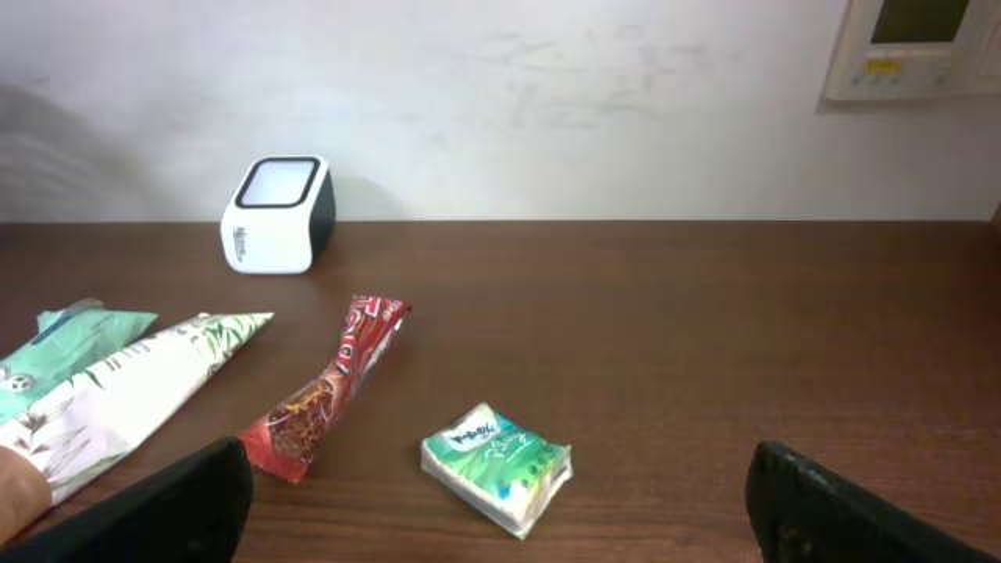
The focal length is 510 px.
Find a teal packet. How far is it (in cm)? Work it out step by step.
Pixel: (502, 468)
Edge pixels: (453, 426), (550, 497)
Apparent span = sqrt((550 - 453)**2 + (497 - 426)**2) = 120 px
Physical span ~ 6.8 cm
Distance from the camera = focal length * physical span / apparent span = 510 * 6.8 / 120 = 28.9 cm
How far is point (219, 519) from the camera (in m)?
0.09
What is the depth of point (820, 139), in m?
0.58
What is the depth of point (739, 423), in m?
0.34
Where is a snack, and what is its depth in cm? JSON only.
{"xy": [283, 437], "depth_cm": 30.5}
